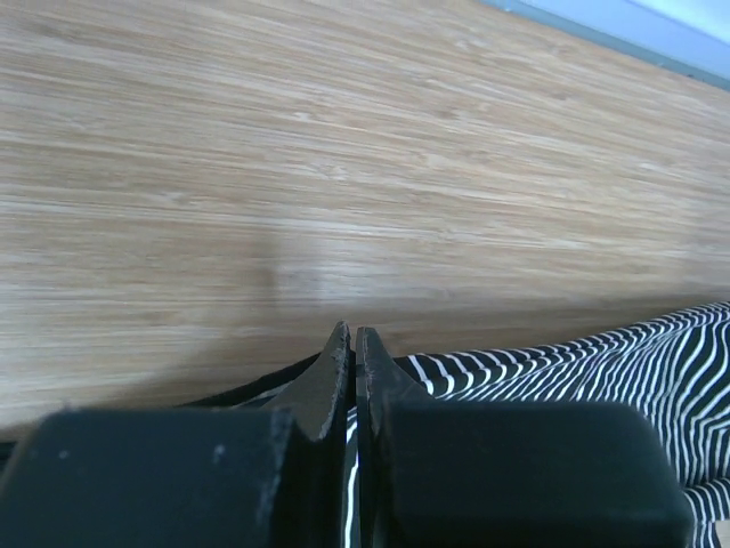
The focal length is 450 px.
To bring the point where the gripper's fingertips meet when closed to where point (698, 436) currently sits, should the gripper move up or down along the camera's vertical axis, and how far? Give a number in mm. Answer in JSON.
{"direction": "down", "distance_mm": 100}

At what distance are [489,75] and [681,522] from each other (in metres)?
0.218

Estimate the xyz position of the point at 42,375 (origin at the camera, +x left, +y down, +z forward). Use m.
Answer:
(0.114, 0.035, 0.156)

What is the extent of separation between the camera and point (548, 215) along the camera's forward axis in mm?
241

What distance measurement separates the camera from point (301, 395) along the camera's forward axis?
0.276 ft

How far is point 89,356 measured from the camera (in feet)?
0.530

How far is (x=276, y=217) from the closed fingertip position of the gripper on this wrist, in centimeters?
6.2

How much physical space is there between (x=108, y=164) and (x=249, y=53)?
6.5 centimetres

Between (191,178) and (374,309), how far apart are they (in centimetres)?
9.6

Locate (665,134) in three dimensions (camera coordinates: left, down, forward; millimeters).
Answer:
(-183, -87, 270)

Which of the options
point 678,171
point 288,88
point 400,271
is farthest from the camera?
point 678,171

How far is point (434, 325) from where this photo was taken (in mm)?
222

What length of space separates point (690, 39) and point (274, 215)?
26.2cm

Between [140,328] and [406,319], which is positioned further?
[406,319]

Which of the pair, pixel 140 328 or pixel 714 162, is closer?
pixel 140 328

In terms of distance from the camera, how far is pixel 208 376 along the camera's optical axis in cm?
18.0

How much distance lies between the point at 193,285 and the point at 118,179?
0.150 ft

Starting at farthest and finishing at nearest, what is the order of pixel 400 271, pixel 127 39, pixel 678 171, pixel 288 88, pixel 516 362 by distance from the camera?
pixel 678 171, pixel 516 362, pixel 400 271, pixel 288 88, pixel 127 39

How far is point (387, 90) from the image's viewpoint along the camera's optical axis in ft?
0.630

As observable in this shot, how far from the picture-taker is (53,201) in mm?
150

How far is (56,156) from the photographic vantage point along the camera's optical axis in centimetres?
14.8

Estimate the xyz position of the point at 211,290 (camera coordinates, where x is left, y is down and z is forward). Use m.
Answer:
(0.061, 0.005, 0.175)

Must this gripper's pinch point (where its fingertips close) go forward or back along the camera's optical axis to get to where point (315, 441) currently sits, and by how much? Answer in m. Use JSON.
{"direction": "back", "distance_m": 0.108}

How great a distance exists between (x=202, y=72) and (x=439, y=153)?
0.106 meters

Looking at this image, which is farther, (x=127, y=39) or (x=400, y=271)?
(x=400, y=271)

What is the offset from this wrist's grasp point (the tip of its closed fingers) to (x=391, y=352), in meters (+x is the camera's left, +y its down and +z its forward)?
(-0.016, 0.018, 0.065)

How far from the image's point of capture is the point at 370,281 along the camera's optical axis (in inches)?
8.02
